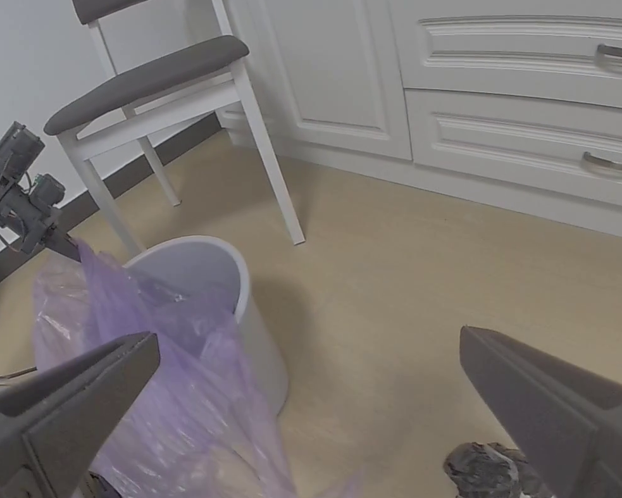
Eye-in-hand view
Question: What is the depth value of point (393, 81)?
Answer: I'd estimate 58.9 cm.

Question: depth from camera for point (202, 199)
Answer: 99.5 cm from the camera.

Question: Estimate the camera's range to point (162, 0).
Answer: It's 88.0 cm away.

Question: the camera and point (300, 40) more than 100 cm apart? (Y/N)
Answer: N

Question: Point (335, 155) is how far from point (468, 201)?
Answer: Around 38.4 cm, point to point.

Question: Check if point (335, 155) is closer to camera than point (466, 295). (Y/N)
Answer: N

Question: What's the depth of point (468, 201) in this frame?
Answer: Point (468, 201) sits about 69.4 cm away.

